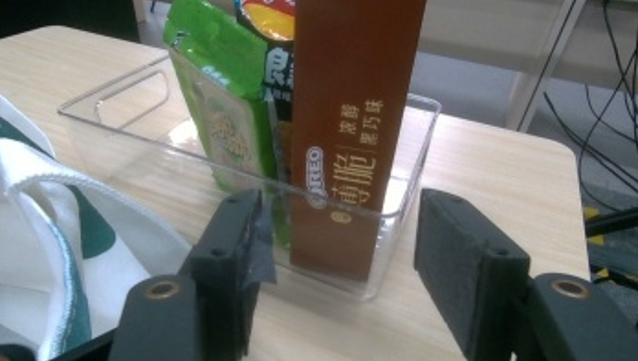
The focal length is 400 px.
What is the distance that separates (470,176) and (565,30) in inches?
49.09

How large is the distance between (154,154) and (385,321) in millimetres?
189

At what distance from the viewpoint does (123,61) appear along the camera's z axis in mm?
554

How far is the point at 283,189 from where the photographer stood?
0.23 meters

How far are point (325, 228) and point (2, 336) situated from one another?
19.8 centimetres

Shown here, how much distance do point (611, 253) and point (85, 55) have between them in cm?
140.8

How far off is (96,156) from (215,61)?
0.16 meters

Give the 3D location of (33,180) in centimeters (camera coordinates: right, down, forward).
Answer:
(-8.3, 0.0, 11.2)

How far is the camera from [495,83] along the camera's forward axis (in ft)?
7.16

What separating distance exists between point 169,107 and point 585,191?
59.93 inches

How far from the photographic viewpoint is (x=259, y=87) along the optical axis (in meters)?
0.19

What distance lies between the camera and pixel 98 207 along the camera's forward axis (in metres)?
0.14

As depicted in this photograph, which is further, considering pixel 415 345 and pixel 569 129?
pixel 569 129

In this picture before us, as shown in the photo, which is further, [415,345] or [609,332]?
[415,345]

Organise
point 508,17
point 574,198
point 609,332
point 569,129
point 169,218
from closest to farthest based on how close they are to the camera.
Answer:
point 609,332 < point 169,218 < point 574,198 < point 508,17 < point 569,129

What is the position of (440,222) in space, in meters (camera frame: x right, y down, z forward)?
(0.028, 0.010, 0.091)

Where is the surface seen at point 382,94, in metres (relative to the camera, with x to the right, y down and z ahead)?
(0.028, -0.039, 0.183)

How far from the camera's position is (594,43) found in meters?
1.31

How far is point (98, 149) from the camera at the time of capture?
302 mm

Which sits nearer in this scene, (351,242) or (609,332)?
(609,332)

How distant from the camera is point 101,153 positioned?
0.31 meters

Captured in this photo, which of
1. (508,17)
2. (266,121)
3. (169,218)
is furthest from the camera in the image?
(508,17)

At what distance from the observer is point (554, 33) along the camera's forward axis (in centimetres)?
134.7
